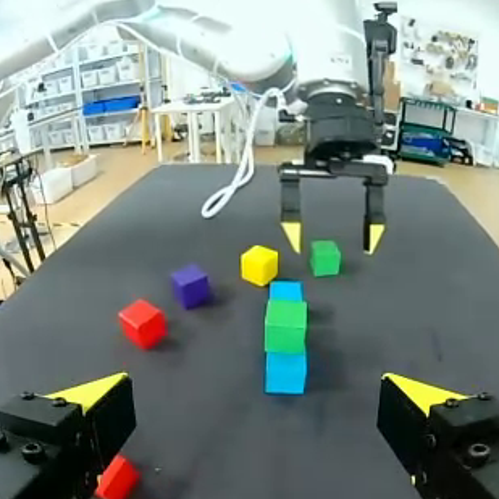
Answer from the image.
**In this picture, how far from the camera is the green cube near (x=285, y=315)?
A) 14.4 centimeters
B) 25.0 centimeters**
B) 25.0 centimeters

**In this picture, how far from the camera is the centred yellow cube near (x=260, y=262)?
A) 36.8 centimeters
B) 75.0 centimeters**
A) 36.8 centimeters

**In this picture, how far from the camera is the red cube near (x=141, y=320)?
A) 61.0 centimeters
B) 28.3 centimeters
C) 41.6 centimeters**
B) 28.3 centimeters

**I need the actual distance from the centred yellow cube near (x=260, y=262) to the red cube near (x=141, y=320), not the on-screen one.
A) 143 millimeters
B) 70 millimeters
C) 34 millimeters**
A) 143 millimeters

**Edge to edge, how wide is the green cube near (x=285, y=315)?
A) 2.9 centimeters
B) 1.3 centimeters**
A) 2.9 centimeters

